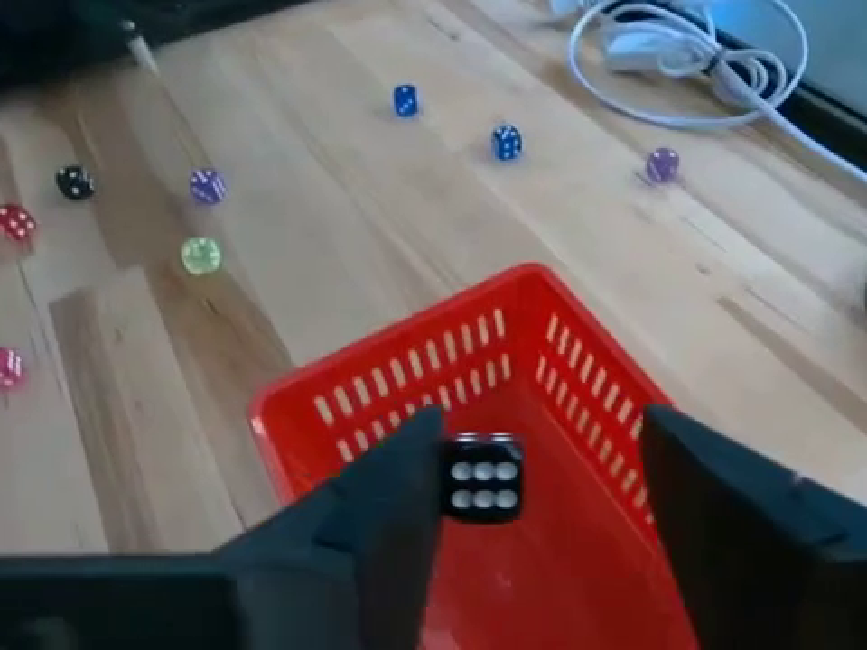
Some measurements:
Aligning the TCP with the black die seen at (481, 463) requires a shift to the left.
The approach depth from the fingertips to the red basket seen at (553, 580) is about 60 mm.
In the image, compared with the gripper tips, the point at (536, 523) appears lower.
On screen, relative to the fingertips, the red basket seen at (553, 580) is lower.
